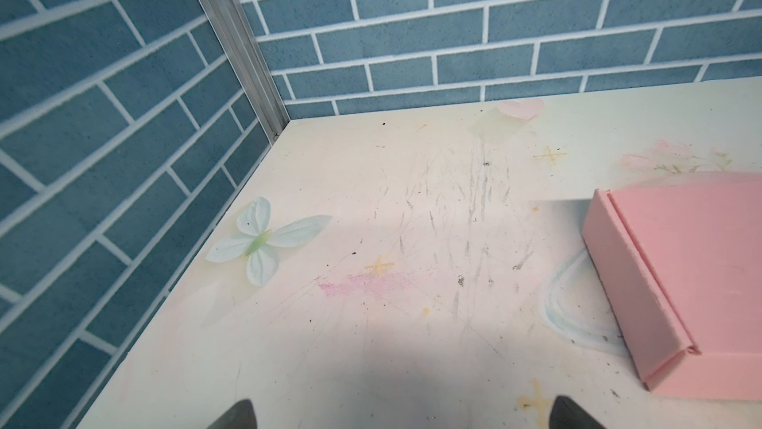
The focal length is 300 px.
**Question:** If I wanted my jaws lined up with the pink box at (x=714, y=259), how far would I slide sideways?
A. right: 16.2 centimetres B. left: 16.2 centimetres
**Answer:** A

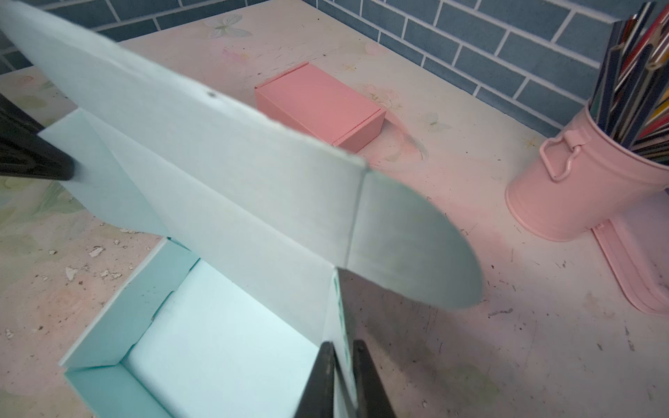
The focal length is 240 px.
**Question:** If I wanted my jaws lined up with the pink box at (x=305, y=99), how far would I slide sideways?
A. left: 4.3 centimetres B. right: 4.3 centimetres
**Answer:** A

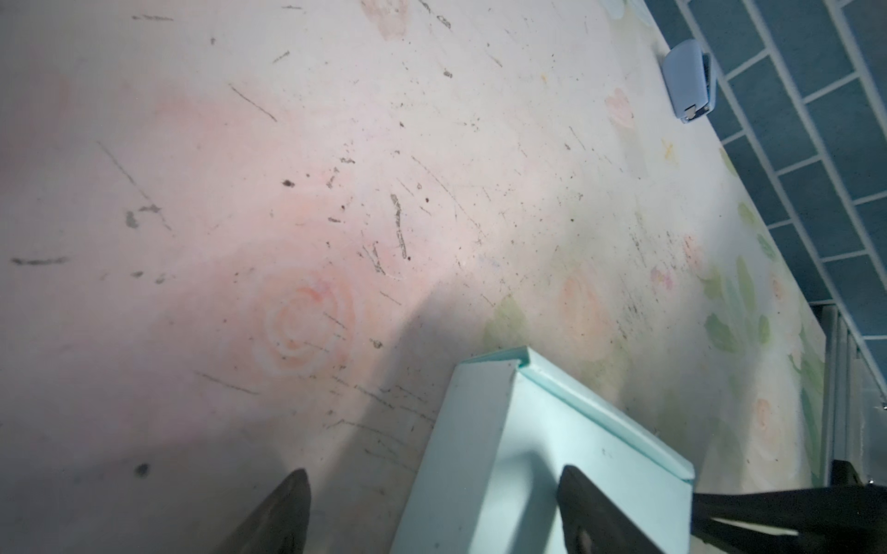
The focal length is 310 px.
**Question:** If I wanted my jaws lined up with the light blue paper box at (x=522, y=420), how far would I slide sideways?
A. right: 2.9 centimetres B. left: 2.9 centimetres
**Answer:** A

